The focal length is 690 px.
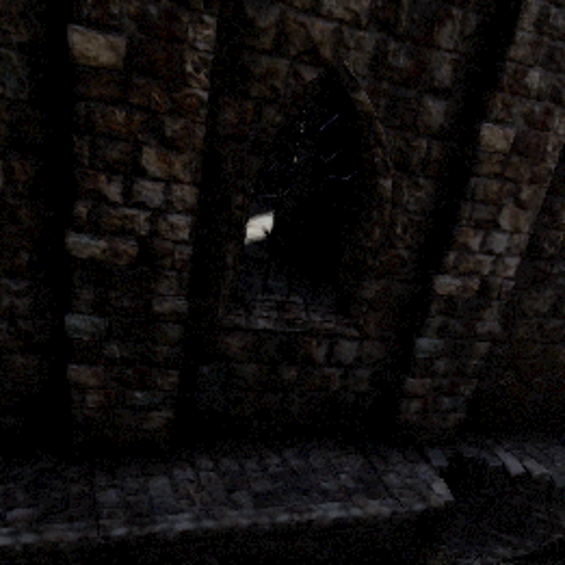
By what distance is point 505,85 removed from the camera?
28.5 feet

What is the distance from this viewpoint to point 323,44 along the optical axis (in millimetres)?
8191

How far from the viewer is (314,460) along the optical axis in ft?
32.7

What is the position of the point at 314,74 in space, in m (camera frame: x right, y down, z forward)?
(0.41, -2.20, 8.29)

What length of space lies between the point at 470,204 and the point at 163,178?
3.93m

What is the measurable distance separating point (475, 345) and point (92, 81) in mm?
6181

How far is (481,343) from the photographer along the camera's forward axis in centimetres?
1026

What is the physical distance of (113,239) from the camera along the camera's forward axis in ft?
26.4

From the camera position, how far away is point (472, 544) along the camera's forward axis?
1031 cm

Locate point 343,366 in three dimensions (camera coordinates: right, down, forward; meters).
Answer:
(0.91, 1.29, 10.08)

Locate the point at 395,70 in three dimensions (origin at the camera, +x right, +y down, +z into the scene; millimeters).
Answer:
(1347, -2345, 8544)

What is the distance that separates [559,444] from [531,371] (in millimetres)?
1584

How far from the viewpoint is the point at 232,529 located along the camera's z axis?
8215 mm

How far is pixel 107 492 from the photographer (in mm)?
8602

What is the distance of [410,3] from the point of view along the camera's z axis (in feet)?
27.3
